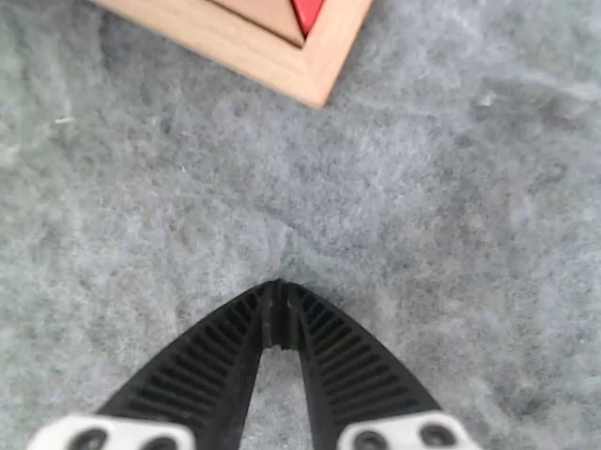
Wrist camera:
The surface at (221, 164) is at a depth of 4.3 inches.
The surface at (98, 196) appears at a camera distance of 4.3 inches.
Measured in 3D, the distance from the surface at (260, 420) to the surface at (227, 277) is 1.8 inches.
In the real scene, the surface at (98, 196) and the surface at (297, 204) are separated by 2.0 inches, point to point.
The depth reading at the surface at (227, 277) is 4.6 inches.
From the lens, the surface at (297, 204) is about 4.5 inches away.
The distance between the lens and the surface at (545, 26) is 4.3 inches.
